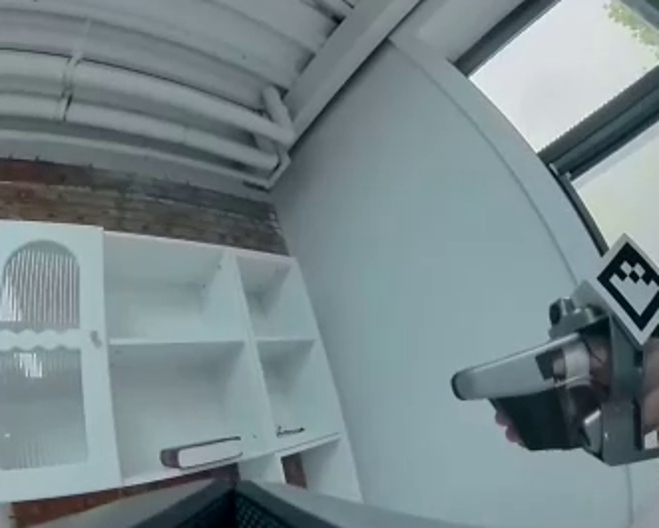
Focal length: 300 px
Where along the depth axis is pixel (100,164), counting from the camera? Use cm. Answer in a sentence. Pixel (100,164) sits 108.5 centimetres from the camera.
Where along the depth axis is pixel (6,260), counting from the camera? Use cm. Answer in a sentence. Pixel (6,260) sits 42.1 centimetres from the camera.
Where along the depth axis is pixel (156,176), counting from the camera? Use cm. Answer in a sentence. Pixel (156,176) sits 128.6 centimetres from the camera.
Where along the depth axis is pixel (251,449), counting from the camera? Use cm. Answer in a sentence. Pixel (251,449) sits 71.2 centimetres from the camera.
Where along the depth axis is pixel (100,465), counting from the camera? Use cm. Answer in a sentence. Pixel (100,465) sits 36.3 centimetres from the camera.
Where along the depth axis is pixel (259,78), counting from the camera? Use cm. Answer in a sentence. Pixel (259,78) sits 146.7 centimetres from the camera.
Tell me the distance between the camera and pixel (287,383). Use cm. Answer in a sentence. Seen from the camera, pixel (287,383) lies at a depth of 104.2 centimetres.
